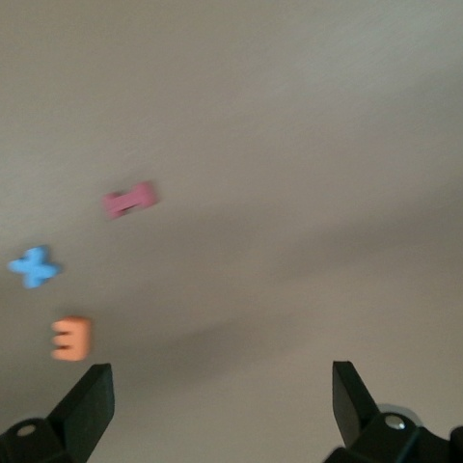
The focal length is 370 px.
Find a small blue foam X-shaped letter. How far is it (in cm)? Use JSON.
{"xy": [34, 265], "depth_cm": 26.2}
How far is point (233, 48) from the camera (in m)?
0.237
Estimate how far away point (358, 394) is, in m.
0.119
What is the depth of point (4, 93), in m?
0.245
